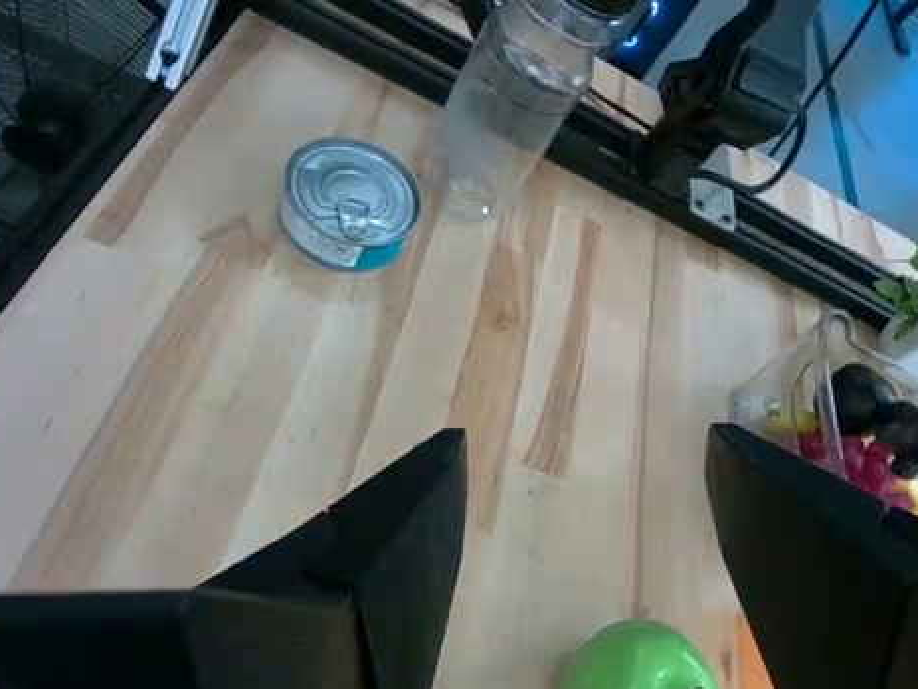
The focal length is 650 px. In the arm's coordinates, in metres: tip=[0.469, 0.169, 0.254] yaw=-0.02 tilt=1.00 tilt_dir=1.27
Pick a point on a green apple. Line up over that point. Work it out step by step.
Green apple: at (638, 672)
Where the gripper would land: (349, 662)
Error right in the picture ≈ 0.127 m
Error up in the picture ≈ -0.004 m
Picture right, in the arm's axes = (cos(yaw), sin(yaw)) = (cos(-0.02), sin(-0.02)) = (1.000, -0.020)
Picture up, in the arm's axes = (-sin(yaw), cos(yaw)) = (0.020, 1.000)
Move = error right × picture right + error up × picture up = 0.127 × (1.000, -0.020) + (-0.004) × (0.020, 1.000) = (0.127, -0.007) m
Goal = tip + move = (0.469, 0.169) + (0.127, -0.007) = (0.596, 0.162) m
Length of the move = √(0.127² + (-0.007)²) = 0.127 m
Lined up before the move (within 0.02 m)? 0.127 ≥ 0.02, so no
